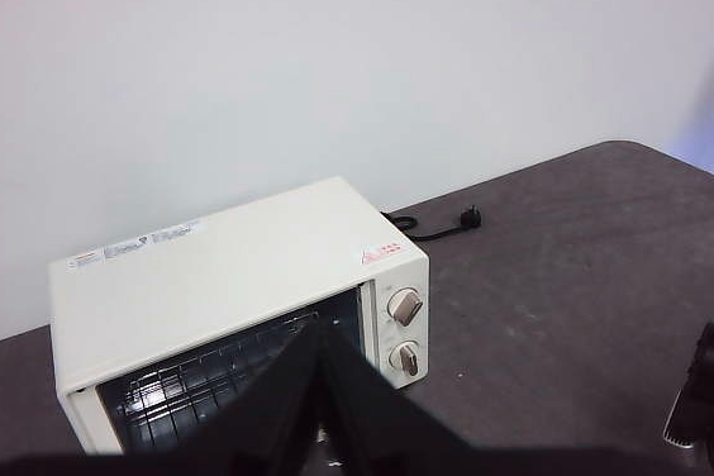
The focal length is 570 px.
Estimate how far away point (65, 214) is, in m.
0.799
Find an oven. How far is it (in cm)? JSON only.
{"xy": [220, 275], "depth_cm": 57.7}
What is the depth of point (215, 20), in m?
0.756
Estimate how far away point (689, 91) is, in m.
1.201
